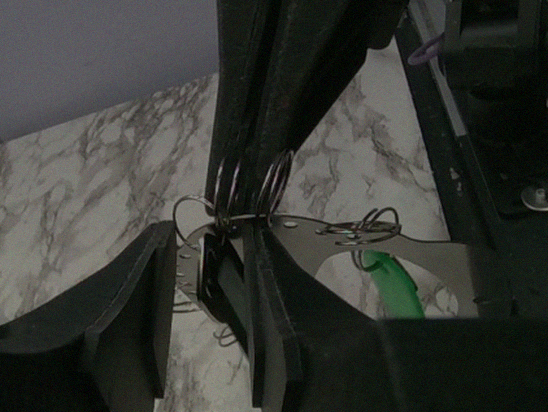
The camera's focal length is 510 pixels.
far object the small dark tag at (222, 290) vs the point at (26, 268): The point at (26, 268)
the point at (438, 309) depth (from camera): 41.4cm
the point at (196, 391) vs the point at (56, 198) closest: The point at (196, 391)
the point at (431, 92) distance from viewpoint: 56.9cm
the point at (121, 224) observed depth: 61.5cm
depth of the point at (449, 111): 54.0cm
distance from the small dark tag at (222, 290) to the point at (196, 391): 32.8cm
